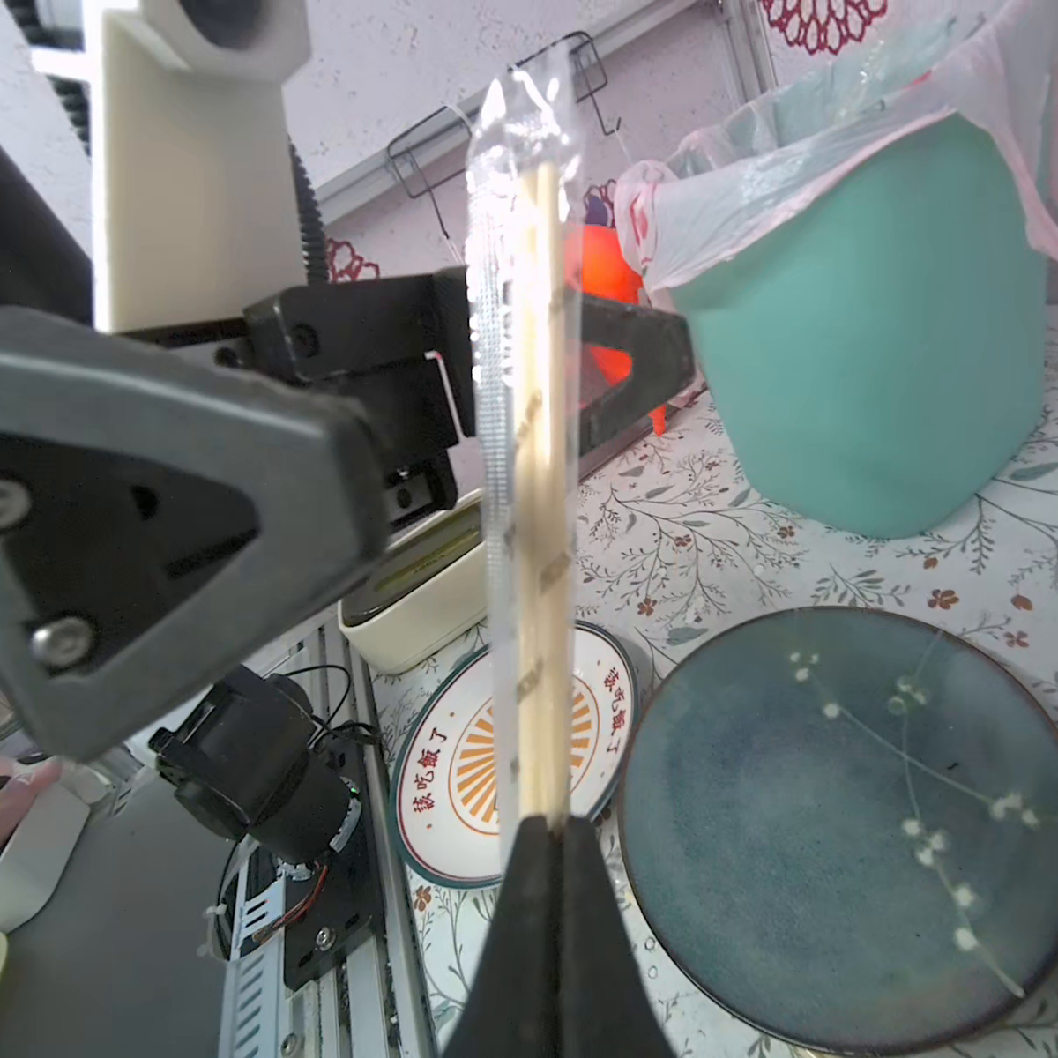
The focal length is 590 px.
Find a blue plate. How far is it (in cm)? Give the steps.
Location: (854, 809)
Opposite edges: (739, 1016), (968, 645)
Apparent span = √((968 − 739)² + (1016 − 645)²) = 436 px
Physical span ≈ 20.7 cm
Depth = focal length × physical span ÷ apparent span = 590 × 20.7 ÷ 436 = 28.0 cm
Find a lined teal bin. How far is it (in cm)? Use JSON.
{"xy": [866, 324], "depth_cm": 33.2}
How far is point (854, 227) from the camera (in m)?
0.301
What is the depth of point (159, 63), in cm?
11.3
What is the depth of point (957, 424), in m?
0.380
